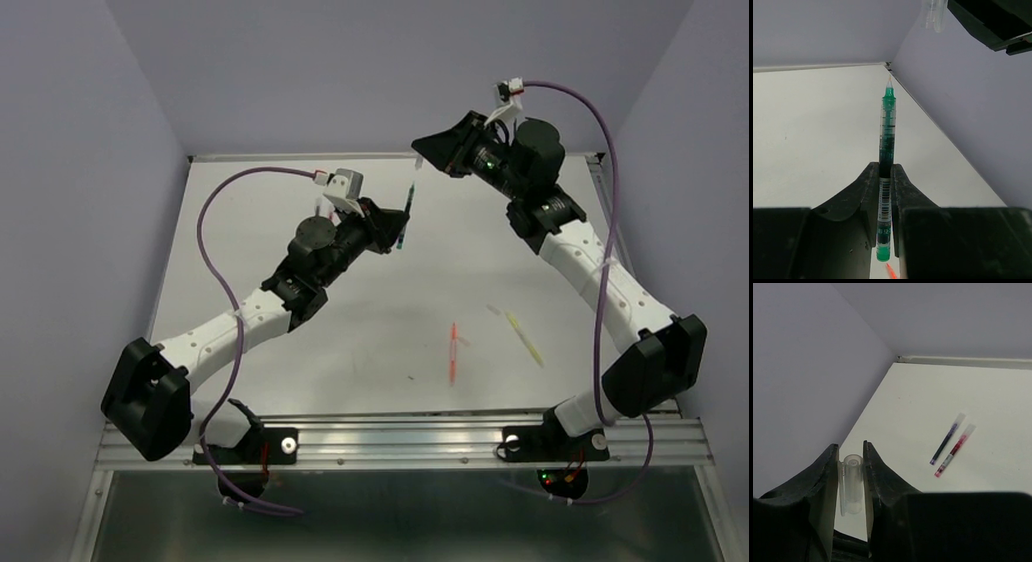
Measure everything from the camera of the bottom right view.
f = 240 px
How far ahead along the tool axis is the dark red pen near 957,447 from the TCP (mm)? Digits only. 207
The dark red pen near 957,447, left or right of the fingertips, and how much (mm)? 220 right
